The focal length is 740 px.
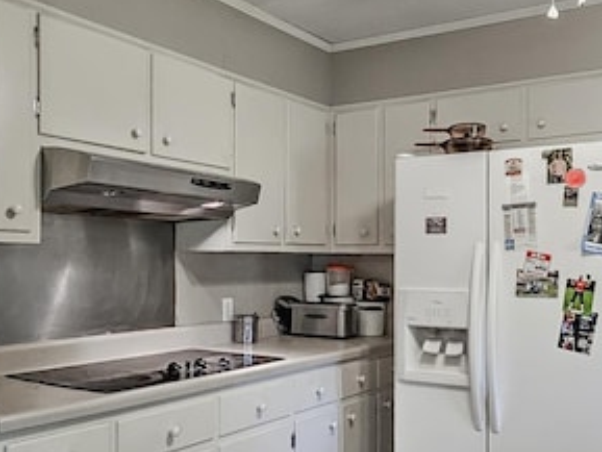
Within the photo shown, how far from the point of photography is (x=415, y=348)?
10.1 ft

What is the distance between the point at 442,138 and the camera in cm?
380

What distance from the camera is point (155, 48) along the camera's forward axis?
9.88 feet

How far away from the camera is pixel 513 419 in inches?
110

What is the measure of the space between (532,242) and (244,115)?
1.45m

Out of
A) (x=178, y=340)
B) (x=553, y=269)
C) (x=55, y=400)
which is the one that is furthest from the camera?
(x=178, y=340)

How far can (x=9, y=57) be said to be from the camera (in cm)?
245

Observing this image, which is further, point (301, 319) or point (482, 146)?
point (301, 319)

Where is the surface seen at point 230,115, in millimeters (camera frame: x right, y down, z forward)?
(-318, -485, 3382)

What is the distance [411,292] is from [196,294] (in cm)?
108

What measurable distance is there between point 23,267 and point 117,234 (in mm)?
495

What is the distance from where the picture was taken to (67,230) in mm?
2941

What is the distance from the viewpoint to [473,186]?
2942mm

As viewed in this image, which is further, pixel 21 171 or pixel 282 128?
pixel 282 128

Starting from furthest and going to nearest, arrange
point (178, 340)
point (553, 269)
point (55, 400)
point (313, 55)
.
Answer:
point (313, 55) → point (178, 340) → point (553, 269) → point (55, 400)

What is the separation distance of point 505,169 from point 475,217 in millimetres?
214

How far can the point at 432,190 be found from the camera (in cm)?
304

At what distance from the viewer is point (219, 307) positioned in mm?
3676

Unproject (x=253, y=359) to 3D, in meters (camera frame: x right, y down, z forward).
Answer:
(-0.20, 0.55, 3.00)

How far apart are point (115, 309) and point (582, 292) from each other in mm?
1879

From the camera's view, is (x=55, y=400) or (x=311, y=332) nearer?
(x=55, y=400)

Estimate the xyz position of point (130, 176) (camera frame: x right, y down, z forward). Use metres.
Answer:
(-0.59, -0.17, 2.60)

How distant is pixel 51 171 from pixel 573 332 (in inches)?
76.4
